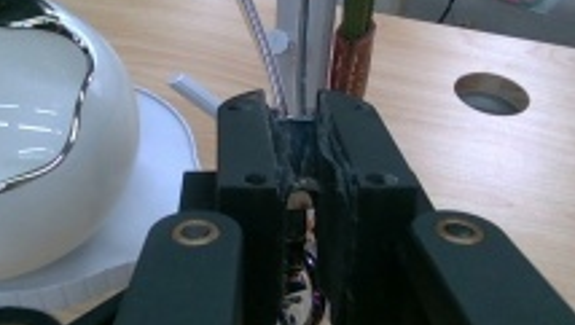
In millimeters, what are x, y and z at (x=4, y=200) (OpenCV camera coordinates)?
(-102, 14, 205)

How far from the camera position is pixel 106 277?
0.273m

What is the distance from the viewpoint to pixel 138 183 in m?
0.313

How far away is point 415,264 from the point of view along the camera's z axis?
73 mm

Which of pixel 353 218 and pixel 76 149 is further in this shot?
pixel 76 149

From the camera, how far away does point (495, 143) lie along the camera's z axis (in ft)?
1.229

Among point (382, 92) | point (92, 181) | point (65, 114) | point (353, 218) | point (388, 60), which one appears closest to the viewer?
point (353, 218)

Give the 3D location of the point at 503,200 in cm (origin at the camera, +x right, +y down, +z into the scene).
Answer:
(12.0, 2.0, 33.9)

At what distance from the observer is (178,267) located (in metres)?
0.065

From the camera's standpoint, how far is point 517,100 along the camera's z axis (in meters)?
0.418

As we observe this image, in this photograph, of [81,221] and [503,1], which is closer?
[81,221]

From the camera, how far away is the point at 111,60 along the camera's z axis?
0.249 meters

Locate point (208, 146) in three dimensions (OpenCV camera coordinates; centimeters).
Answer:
(-4.9, -1.0, 35.7)

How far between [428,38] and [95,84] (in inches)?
12.10

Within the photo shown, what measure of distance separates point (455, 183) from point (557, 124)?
9.8 cm

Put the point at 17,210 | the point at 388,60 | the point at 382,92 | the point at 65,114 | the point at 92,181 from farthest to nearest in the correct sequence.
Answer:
the point at 388,60, the point at 382,92, the point at 65,114, the point at 92,181, the point at 17,210

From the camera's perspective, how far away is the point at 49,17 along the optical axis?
0.776 ft

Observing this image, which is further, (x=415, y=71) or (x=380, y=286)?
(x=415, y=71)

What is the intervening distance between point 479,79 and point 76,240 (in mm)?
309

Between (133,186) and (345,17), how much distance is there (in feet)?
0.555

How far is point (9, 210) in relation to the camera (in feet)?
0.684

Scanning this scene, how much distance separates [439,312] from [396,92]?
0.353 meters

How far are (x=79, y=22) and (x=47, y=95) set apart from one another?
5.9 centimetres
